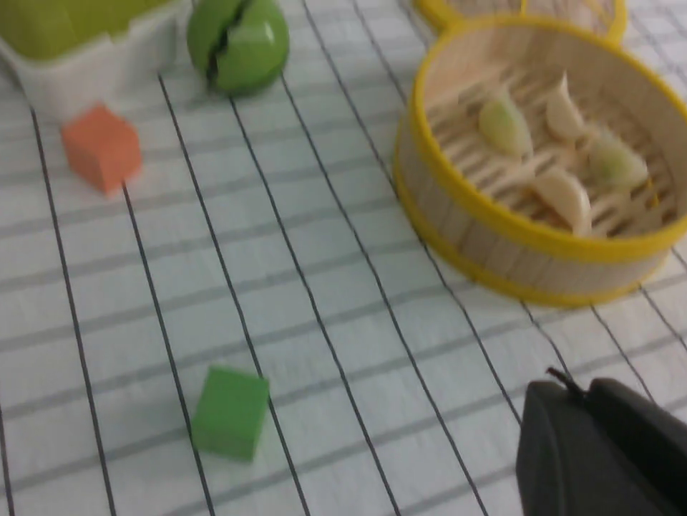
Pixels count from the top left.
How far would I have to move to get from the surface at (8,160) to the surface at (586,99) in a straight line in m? Just about 0.450 metres.
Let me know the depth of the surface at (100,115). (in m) About 0.448 metres.
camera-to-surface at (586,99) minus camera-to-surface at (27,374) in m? The surface at (586,99) sits 0.168 metres further back.
